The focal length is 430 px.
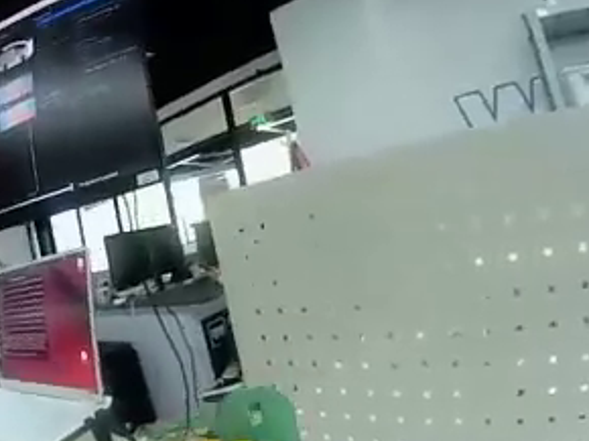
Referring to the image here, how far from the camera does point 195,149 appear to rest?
14.892ft

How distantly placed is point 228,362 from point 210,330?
0.844 feet

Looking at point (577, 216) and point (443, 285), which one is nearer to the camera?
point (577, 216)

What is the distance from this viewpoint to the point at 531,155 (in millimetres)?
256

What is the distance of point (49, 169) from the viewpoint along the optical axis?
547mm

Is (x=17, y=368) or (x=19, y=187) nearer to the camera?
(x=19, y=187)

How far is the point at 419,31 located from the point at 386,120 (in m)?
0.670

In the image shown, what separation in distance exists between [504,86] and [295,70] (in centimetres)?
144.0

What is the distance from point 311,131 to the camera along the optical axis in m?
2.944

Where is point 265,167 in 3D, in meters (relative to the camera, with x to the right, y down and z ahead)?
(-0.279, -0.509, 4.127)

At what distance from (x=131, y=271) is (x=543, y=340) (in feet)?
9.428

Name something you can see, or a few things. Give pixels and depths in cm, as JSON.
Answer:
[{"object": "pegboard", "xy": [557, 334], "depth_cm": 25.6}]

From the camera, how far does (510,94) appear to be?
2.391m

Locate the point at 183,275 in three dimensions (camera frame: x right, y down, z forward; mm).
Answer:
(-797, 395, 3027)

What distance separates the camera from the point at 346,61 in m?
2.785

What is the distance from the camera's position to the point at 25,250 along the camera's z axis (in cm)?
406.2

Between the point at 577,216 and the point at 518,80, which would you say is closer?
the point at 577,216

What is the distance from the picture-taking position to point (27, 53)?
544 millimetres
